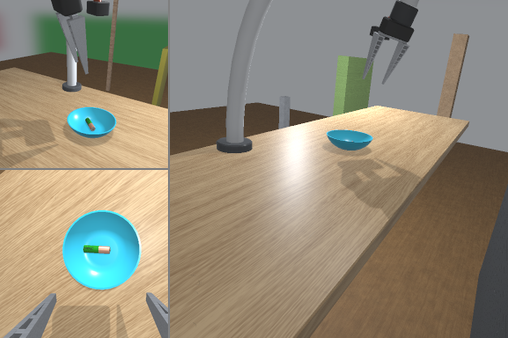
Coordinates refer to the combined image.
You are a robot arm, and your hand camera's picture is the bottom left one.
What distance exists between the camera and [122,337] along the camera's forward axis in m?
0.290

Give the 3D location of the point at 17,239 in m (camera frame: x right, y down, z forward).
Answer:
(-0.139, -0.032, 0.359)

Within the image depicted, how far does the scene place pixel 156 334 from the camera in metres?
0.273

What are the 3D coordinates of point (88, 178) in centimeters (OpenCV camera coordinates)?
(1.1, -15.6, 32.3)

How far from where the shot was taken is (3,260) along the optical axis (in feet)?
1.197

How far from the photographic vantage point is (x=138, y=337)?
28.2 cm

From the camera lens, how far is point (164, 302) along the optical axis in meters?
0.272

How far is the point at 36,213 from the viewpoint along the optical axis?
0.350 meters

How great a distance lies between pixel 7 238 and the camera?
36.5cm

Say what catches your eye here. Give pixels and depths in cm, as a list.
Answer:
- battery (96,249): 29.2 cm
- bowl (101,264): 30.3 cm

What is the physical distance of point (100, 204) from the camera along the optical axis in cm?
31.4
